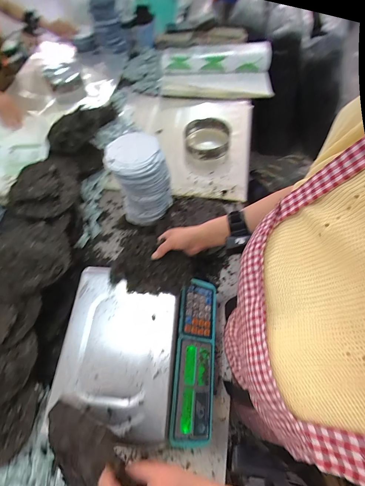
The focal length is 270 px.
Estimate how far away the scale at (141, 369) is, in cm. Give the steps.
Opposite edges: (124, 281), (125, 443)
Real size: about 35.6 cm
Apparent size = sqrt((125 - 124)^2 + (443 - 281)^2) = 162 px
Distance = focal length * real size / apparent size = 270 * 35.6 / 162 = 59.3 cm
